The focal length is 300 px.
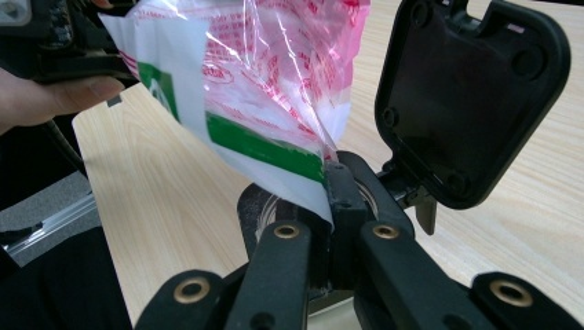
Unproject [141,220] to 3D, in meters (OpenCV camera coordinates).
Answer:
(-0.141, 0.053, 0.279)

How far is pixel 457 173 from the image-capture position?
11.6 cm

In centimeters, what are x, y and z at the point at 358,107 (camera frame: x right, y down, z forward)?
(7.3, -6.2, 32.6)

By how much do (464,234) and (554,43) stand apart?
0.528ft

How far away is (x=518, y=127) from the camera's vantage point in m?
0.09

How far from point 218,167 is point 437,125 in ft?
0.76

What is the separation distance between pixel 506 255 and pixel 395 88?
0.14 m

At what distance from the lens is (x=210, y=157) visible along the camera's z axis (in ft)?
1.05

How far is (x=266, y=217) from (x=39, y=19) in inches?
5.22

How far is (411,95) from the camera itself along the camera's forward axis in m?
0.13

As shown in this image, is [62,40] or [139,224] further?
[139,224]

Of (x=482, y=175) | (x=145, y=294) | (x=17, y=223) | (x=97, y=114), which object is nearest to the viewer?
(x=482, y=175)

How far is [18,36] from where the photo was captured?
0.445 feet

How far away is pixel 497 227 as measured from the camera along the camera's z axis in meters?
0.20

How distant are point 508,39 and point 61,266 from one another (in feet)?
1.44

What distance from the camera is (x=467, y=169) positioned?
0.368 ft

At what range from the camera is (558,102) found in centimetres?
27.3

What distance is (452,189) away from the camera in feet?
0.39

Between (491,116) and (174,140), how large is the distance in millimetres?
330

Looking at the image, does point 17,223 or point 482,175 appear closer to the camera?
point 482,175

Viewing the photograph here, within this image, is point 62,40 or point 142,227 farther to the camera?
point 142,227

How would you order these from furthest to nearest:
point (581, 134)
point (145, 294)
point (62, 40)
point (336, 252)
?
1. point (581, 134)
2. point (145, 294)
3. point (62, 40)
4. point (336, 252)

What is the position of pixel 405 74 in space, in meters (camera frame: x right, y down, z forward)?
(0.051, -0.040, 0.134)
